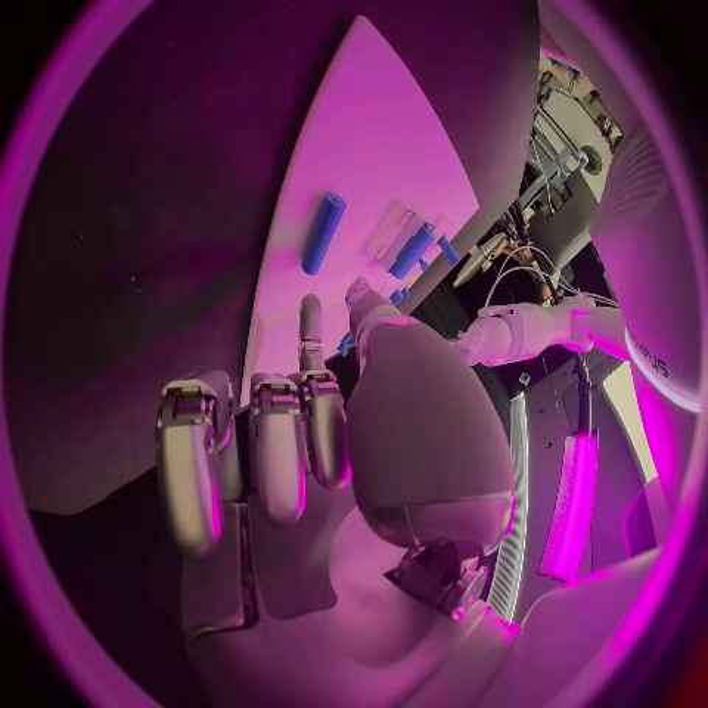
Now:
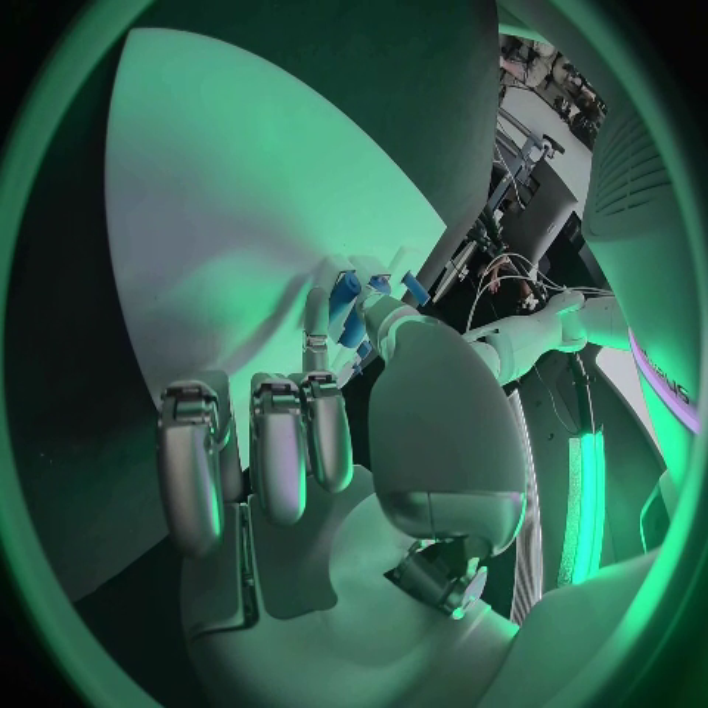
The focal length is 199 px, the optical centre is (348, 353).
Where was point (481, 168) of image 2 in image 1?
[515, 162]
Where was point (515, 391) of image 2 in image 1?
[521, 394]
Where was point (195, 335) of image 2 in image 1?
[308, 217]
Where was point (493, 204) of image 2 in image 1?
[524, 201]
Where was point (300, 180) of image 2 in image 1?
[397, 138]
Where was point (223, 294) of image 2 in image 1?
[336, 194]
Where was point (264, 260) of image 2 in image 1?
[364, 182]
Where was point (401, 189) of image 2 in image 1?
[451, 164]
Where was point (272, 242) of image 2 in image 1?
[372, 172]
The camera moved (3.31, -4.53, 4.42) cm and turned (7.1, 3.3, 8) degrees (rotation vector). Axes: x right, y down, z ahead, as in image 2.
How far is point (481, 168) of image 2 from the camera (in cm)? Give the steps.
Match in image 1: (515, 162)
Lens distortion: too large to triangulate
Depth ≈ 25.1 cm
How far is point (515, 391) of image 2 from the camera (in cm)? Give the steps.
Match in image 1: (521, 394)
Lens distortion: too large to triangulate
Depth ≈ 258.4 cm
